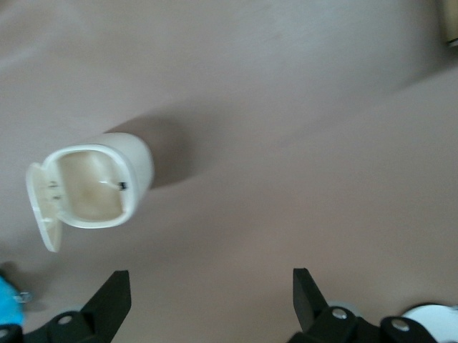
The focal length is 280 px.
If the gripper were to line up with the trash can located at (89, 185), would it shift left or right? Answer in a sentence. Pretty sure it's left.
The lid located at (44, 204) closer than 70 cm to the fingertips? (Y/N) Y
Robot, how far forward along the gripper's axis is the trash can located at (89, 185) from your fingertips, in centimetres? Tell me briefly. 32.4 cm in the pointing direction.
